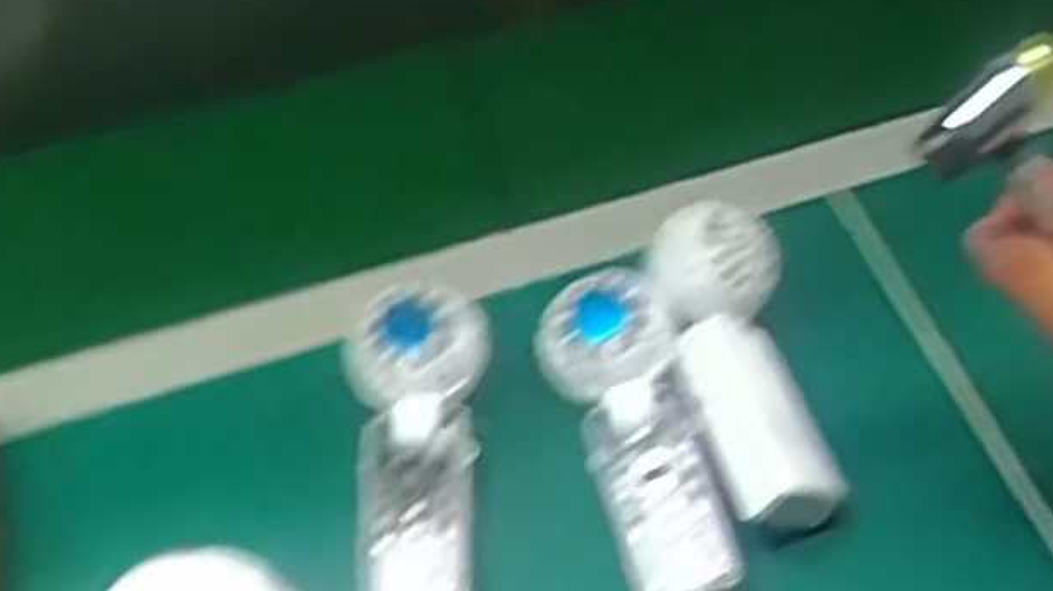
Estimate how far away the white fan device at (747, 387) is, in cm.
60.4
